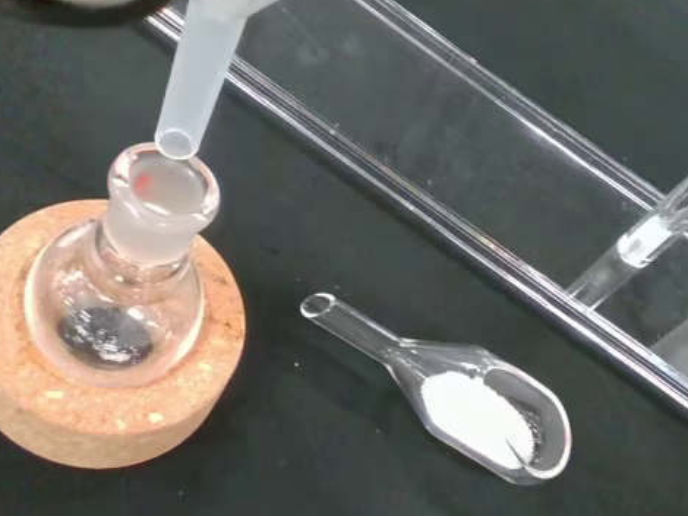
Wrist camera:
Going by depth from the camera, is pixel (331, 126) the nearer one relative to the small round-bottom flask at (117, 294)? No
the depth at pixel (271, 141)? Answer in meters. 0.364
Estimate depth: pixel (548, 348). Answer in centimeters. 36.0
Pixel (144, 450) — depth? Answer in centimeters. 26.5
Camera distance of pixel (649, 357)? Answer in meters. 0.372
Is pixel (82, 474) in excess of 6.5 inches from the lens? Yes
